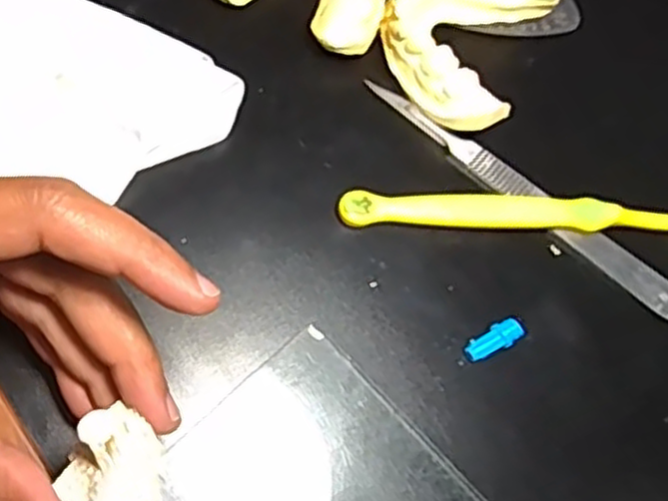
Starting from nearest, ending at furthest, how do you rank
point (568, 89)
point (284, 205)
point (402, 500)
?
point (402, 500) < point (284, 205) < point (568, 89)

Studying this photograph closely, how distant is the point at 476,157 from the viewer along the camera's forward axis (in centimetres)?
30.0

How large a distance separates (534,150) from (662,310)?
7.1cm

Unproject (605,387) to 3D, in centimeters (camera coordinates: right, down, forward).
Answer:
(8.7, 4.7, 28.1)

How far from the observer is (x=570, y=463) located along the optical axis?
26.9cm

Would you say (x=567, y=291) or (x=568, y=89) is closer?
(x=567, y=291)

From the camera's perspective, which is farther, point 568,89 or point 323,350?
point 568,89

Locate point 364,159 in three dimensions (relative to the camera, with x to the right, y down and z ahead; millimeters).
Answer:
(9, -34, 293)

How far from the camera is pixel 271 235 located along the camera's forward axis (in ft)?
0.896

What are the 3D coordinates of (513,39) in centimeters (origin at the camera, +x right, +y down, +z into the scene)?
(6.6, -8.3, 32.6)

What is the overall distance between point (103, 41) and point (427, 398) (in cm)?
17.5

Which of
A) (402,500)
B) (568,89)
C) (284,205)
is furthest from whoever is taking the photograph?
(568,89)

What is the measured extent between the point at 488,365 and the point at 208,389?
0.096 m

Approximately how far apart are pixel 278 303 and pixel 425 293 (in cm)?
5.3

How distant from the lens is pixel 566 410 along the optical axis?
0.275 meters

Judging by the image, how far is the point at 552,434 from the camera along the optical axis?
27.1 centimetres

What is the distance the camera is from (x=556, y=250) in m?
0.296

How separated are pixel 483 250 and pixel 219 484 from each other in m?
0.127

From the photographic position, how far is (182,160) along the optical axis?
27.3 cm

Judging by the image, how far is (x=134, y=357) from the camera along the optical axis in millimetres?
197

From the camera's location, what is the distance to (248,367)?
251 millimetres

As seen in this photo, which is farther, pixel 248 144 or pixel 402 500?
pixel 248 144

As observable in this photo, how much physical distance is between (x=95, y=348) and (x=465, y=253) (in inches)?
5.71
